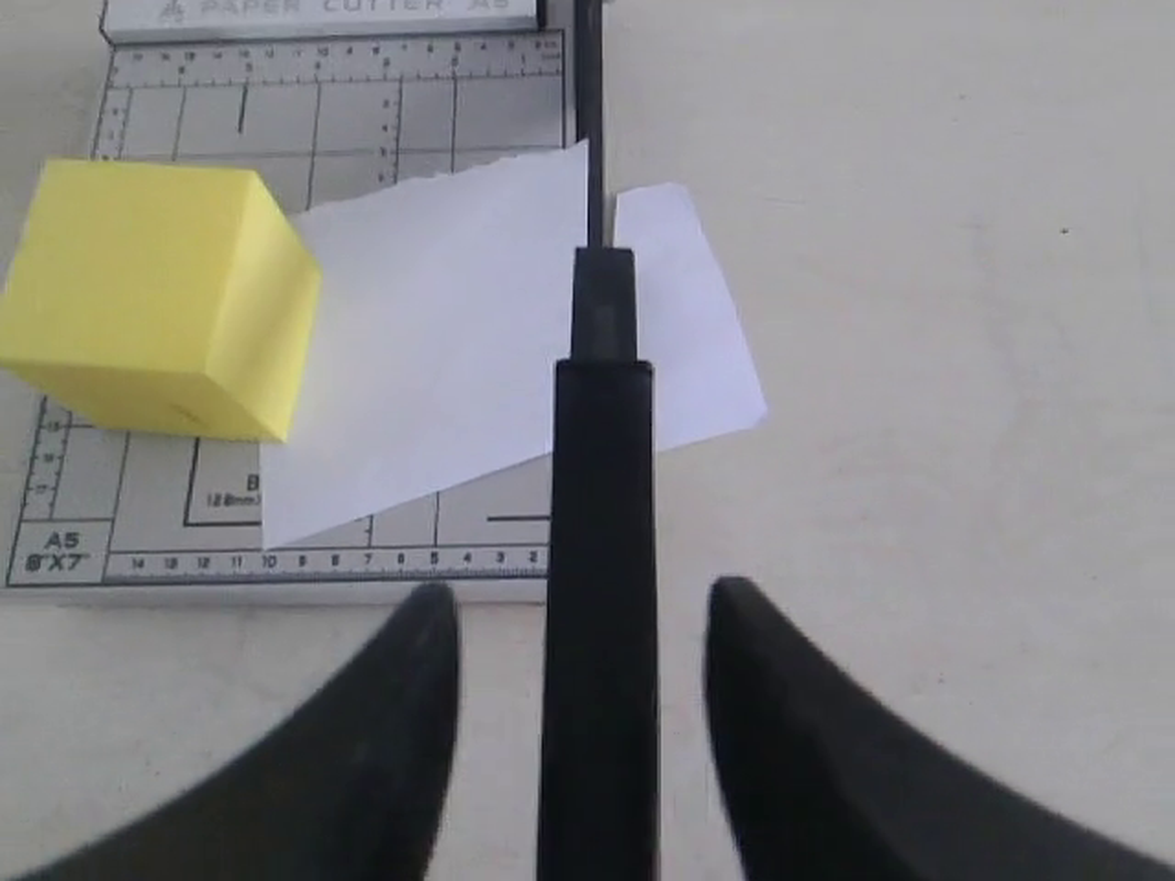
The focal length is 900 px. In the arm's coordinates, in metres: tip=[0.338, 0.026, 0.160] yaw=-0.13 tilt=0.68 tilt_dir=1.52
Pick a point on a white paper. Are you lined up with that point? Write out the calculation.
White paper: at (707, 390)
Going straight down, the gripper lands at: (585, 658)
Offset right in the image ≈ 0.038 m
Offset up in the image ≈ 0.102 m
Image right, in the arm's axes = (cos(yaw), sin(yaw)) = (cos(-0.13), sin(-0.13)) = (0.992, -0.130)
Image up, in the arm's axes = (-sin(yaw), cos(yaw)) = (0.130, 0.992)
Move = offset right × image right + offset up × image up = 0.038 × (0.992, -0.130) + 0.102 × (0.130, 0.992) = (0.051, 0.096) m
Target = tip + move = (0.338, 0.026) + (0.051, 0.096) = (0.389, 0.122) m
Distance to move = √(0.051² + 0.096²) = 0.109 m
Lined up (within 0.02 m)? 0.109 ≥ 0.02, so no
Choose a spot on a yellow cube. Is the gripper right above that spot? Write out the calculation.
Yellow cube: at (160, 298)
Going straight down, the gripper lands at: (585, 658)
Offset right in the image ≈ -0.115 m
Offset up in the image ≈ 0.095 m
Image right, in the arm's axes = (cos(yaw), sin(yaw)) = (cos(-0.13), sin(-0.13)) = (0.992, -0.130)
Image up, in the arm's axes = (-sin(yaw), cos(yaw)) = (0.130, 0.992)
Move = offset right × image right + offset up × image up = -0.115 × (0.992, -0.130) + 0.095 × (0.130, 0.992) = (-0.102, 0.109) m
Target = tip + move = (0.338, 0.026) + (-0.102, 0.109) = (0.236, 0.135) m
Distance to move = √((-0.102)² + 0.109²) = 0.149 m
Lined up (within 0.02 m)? 0.149 ≥ 0.02, so no
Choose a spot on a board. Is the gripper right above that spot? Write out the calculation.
Board: at (149, 518)
Going straight down, the gripper lands at: (585, 658)
Offset right in the image ≈ -0.141 m
Offset up in the image ≈ 0.049 m
Image right, in the arm's axes = (cos(yaw), sin(yaw)) = (cos(-0.13), sin(-0.13)) = (0.992, -0.130)
Image up, in the arm's axes = (-sin(yaw), cos(yaw)) = (0.130, 0.992)
Move = offset right × image right + offset up × image up = -0.141 × (0.992, -0.130) + 0.049 × (0.130, 0.992) = (-0.134, 0.067) m
Target = tip + move = (0.338, 0.026) + (-0.134, 0.067) = (0.204, 0.093) m
Distance to move = √((-0.134)² + 0.067²) = 0.150 m
Lined up (within 0.02 m)? 0.150 ≥ 0.02, so no
